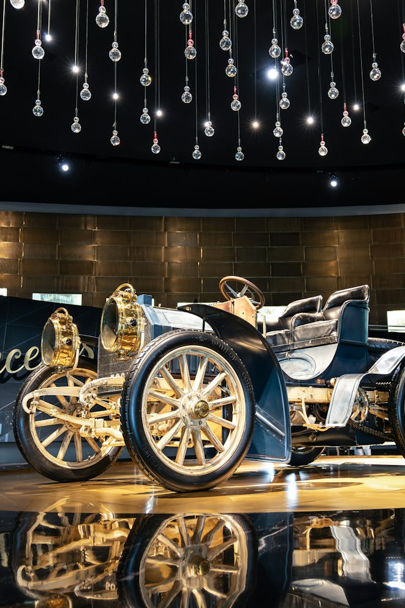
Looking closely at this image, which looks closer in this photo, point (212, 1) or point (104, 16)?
point (104, 16)

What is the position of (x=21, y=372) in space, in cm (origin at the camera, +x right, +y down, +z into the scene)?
(-235, 89, 813)

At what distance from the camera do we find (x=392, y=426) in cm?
428

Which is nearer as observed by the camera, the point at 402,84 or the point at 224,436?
the point at 224,436

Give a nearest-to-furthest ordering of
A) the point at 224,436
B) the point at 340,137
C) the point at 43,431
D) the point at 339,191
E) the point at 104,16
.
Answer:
1. the point at 224,436
2. the point at 104,16
3. the point at 43,431
4. the point at 340,137
5. the point at 339,191

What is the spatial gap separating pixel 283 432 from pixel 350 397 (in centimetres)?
101

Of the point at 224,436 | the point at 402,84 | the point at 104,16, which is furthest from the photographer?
the point at 402,84

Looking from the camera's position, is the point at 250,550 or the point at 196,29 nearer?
the point at 250,550

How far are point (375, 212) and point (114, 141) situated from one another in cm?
814

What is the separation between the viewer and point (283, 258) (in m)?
14.2

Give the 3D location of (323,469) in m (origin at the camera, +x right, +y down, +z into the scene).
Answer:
(0.99, 1.35, 4.93)

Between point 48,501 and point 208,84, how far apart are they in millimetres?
7797

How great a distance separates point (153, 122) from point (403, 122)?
4.29m

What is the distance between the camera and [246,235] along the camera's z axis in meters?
14.3

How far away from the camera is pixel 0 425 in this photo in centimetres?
796

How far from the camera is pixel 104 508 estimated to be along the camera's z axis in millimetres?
2620

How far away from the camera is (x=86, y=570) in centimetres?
150

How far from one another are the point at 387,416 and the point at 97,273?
10.1m

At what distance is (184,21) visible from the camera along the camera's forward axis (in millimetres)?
4789

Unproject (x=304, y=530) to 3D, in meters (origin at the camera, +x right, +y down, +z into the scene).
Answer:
(0.33, 0.73, 1.95)

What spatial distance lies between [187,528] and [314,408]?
2.90 metres

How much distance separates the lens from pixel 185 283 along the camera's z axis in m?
14.0

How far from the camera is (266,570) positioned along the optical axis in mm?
1435
